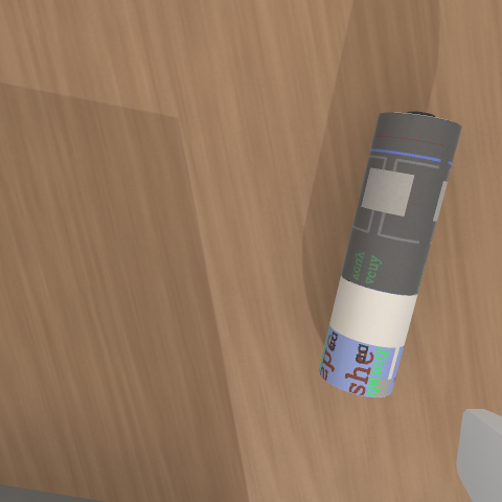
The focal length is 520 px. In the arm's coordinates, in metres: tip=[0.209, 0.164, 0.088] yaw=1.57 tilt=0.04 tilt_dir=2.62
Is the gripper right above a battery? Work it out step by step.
Battery: pixel (388, 250)
Spot straight below the gripper: (214, 354)
Gap right in the image ≈ 0.038 m
Gap up in the image ≈ 0.032 m
Image right, in the arm's axes = (cos(yaw), sin(yaw)) = (cos(1.57), sin(1.57)) = (0.001, 1.000)
Image up, in the arm's axes = (-sin(yaw), cos(yaw)) = (-1.000, 0.001)
Move = gap right × image right + gap up × image up = 0.038 × (0.001, 1.000) + 0.032 × (-1.000, 0.001) = (-0.032, 0.038) m
Goal = tip + move = (0.209, 0.164) + (-0.032, 0.038) = (0.177, 0.202) m
Distance to move = √((-0.032)² + 0.038²) = 0.050 m
Lined up (within 0.02 m)? 0.050 ≥ 0.02, so no
